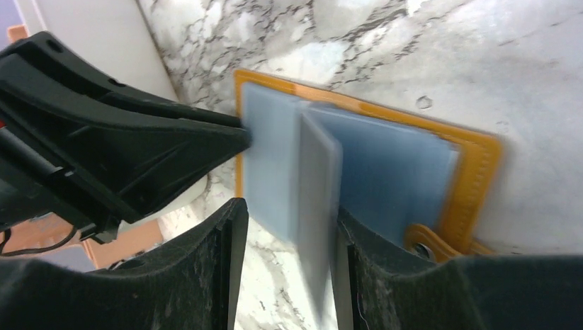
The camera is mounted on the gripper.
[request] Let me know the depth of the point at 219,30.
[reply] 208 millimeters.
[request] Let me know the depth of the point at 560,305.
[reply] 30 millimeters.
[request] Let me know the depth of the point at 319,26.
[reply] 147 millimeters.
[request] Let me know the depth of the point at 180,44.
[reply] 254 millimeters.
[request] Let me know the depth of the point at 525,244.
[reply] 107 millimeters.
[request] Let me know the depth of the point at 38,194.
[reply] 150 millimeters.
